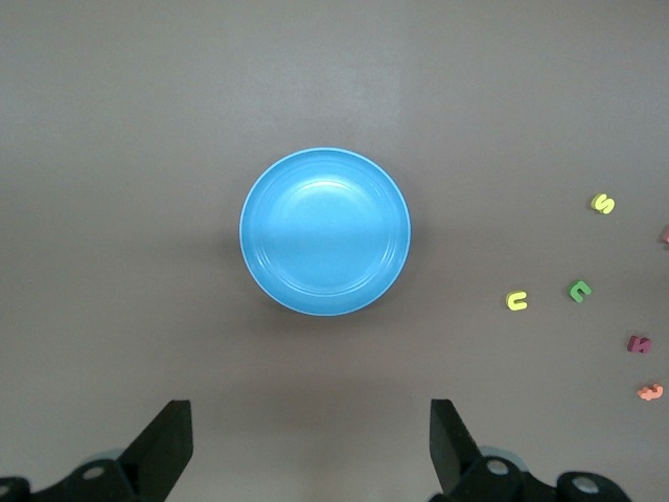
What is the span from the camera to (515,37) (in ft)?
1.476

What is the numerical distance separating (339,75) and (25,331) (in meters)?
0.488

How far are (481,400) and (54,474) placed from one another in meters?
0.585

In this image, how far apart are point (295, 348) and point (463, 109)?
355 millimetres

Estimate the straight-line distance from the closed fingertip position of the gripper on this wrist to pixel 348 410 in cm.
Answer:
40.7

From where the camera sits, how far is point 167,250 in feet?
1.586

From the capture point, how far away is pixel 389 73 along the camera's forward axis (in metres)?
0.452

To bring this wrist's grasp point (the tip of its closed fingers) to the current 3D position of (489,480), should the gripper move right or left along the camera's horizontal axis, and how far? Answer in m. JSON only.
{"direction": "right", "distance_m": 0.048}

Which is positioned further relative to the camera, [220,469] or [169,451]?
[220,469]

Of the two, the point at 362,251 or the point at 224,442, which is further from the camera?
the point at 224,442

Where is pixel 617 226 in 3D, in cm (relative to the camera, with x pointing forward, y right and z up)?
(50.7, 35.3, 3.7)

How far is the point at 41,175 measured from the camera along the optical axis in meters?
0.457

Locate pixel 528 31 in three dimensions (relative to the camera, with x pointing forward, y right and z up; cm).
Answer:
(44.9, 21.4, 25.0)

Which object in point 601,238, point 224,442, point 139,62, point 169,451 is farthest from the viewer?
point 224,442

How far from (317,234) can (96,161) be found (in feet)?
0.866

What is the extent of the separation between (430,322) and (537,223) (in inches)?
7.17

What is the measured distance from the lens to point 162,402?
526 millimetres

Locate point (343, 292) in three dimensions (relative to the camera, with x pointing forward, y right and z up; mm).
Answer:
(495, 7, -45)

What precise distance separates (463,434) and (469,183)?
1.336 ft

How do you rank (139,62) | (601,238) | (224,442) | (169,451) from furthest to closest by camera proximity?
(224,442) → (601,238) → (139,62) → (169,451)

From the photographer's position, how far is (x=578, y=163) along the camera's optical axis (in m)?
0.486

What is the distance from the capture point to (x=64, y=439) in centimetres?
53.1

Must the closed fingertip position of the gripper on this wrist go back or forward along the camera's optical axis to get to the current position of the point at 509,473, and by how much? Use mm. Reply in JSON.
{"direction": "back", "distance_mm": 63}

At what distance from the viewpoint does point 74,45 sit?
0.429 meters

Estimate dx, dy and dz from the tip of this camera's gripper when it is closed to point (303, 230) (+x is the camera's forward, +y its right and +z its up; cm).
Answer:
(31.6, -3.0, 9.2)

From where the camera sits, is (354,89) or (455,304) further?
(455,304)

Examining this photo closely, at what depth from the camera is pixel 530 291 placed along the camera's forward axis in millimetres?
520
